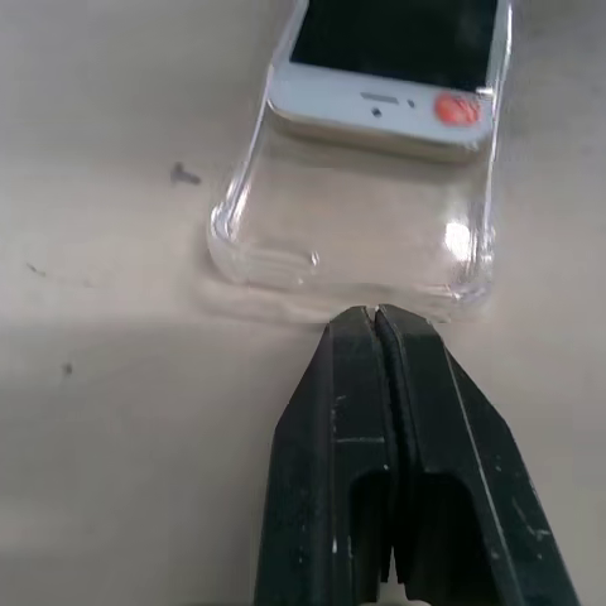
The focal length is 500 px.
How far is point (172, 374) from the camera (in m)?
0.10
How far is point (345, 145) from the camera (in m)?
0.12
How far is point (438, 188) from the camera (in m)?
0.11
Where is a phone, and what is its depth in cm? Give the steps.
Position in the image: (400, 76)
Endpoints: (273, 63), (501, 82)
Size in pixels = sqrt((501 - 273)**2 + (82 - 63)**2) = 229 px
True size ~ 5.7 cm
Depth = focal length * true size / size in pixels = 500 * 5.7 / 229 = 12.4 cm
